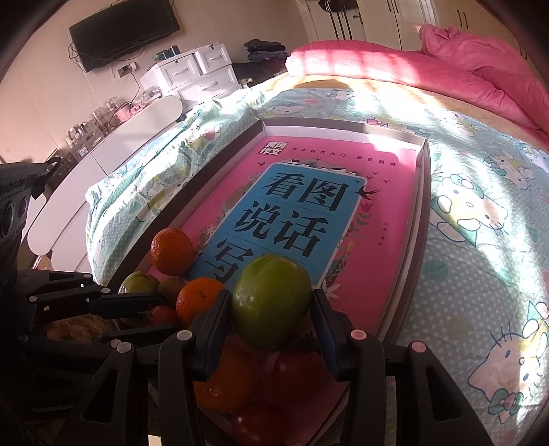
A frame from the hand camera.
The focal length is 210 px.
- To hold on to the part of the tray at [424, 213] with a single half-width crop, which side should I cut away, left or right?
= left
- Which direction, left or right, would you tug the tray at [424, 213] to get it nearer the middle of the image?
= left
